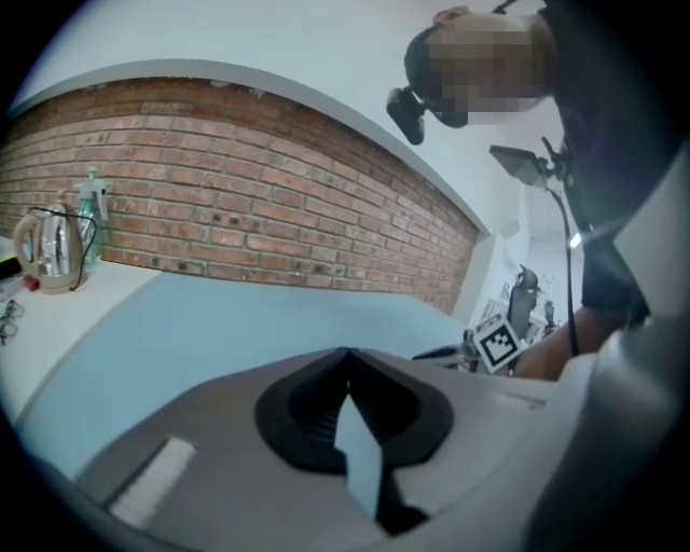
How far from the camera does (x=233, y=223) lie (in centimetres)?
46.2

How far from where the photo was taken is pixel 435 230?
0.947m

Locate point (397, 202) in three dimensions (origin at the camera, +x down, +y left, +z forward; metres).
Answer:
(-0.335, -0.248, 0.742)

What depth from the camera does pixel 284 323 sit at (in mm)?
392

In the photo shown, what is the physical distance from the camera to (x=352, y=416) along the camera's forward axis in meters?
0.205

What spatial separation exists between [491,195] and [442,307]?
1.048 metres

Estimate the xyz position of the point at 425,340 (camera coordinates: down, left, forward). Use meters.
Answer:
(0.232, -0.265, 0.494)

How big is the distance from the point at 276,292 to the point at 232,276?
0.170 meters

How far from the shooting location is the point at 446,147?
0.615 meters

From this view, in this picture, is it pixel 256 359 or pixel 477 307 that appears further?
pixel 477 307

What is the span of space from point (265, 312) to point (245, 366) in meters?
0.191

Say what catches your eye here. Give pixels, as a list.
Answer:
- kettle (50,256)

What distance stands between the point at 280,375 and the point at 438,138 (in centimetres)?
95.3

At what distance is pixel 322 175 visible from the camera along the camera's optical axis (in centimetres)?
54.8

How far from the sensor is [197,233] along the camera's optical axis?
41.2 cm

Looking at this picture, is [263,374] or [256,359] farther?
[256,359]

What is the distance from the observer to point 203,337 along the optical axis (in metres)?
0.249

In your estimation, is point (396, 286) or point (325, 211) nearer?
point (325, 211)
